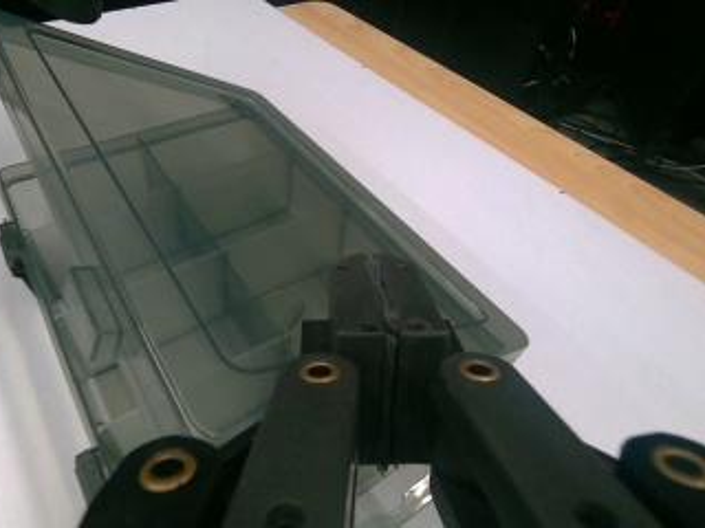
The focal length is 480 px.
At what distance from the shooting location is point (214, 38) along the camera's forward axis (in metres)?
0.41

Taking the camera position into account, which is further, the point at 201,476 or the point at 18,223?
the point at 18,223

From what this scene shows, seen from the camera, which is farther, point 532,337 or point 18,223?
point 532,337

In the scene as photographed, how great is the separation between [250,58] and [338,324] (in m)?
0.38

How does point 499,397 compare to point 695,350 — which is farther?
point 695,350

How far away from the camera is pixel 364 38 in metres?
0.49

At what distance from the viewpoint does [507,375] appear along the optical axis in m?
0.07

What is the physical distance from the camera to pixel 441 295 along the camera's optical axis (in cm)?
18.3

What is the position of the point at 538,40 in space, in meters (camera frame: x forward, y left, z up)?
(1.397, -0.532, 0.642)

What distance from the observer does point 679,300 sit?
0.26 meters

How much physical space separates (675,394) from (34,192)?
288mm

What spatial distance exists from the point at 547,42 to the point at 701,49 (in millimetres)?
391

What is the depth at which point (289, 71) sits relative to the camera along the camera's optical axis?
38.9 cm

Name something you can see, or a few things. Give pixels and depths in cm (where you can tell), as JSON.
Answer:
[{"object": "tray", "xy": [49, 287], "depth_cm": 16.5}, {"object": "lid", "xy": [192, 141]}]

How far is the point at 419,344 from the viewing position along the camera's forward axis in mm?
78

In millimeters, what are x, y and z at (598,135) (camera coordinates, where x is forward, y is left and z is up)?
(1724, -862, 453)

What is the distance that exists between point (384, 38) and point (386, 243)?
373 millimetres

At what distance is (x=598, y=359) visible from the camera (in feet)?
0.74
